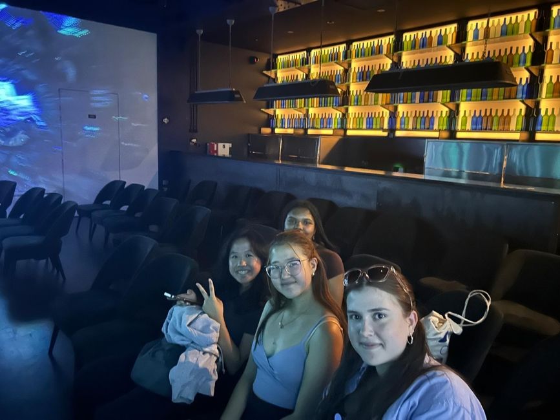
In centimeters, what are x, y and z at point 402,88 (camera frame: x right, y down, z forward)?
(121, -120, 431)

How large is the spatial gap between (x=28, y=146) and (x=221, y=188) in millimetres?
3153

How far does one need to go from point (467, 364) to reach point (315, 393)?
2.23ft

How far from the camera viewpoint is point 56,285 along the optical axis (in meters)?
4.29

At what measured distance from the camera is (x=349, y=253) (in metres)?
3.84

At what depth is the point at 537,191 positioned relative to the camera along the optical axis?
3.28 meters

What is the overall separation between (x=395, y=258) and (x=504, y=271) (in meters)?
0.83

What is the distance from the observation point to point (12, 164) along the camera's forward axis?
22.1 ft

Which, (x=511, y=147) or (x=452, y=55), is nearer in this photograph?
(x=511, y=147)

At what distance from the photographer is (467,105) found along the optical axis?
6.11 metres

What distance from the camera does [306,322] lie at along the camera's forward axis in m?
1.52

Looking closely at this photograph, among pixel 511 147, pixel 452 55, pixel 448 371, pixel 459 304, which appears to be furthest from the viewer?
pixel 452 55

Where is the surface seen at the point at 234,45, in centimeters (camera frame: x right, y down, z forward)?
(-89, -319, 844)

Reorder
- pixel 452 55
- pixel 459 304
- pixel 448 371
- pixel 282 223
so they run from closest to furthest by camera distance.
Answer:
pixel 448 371
pixel 459 304
pixel 282 223
pixel 452 55

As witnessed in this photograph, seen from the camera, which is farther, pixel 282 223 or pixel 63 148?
pixel 63 148

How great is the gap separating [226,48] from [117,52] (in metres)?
2.06

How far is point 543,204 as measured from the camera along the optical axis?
3.21 m

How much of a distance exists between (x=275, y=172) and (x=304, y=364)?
169 inches

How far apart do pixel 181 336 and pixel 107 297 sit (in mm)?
1228

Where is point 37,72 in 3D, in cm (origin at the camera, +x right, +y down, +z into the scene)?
(-380, -215, 680)

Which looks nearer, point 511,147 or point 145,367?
point 145,367

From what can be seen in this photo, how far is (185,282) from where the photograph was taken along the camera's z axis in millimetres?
2496

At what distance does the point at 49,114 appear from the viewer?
6.97 metres
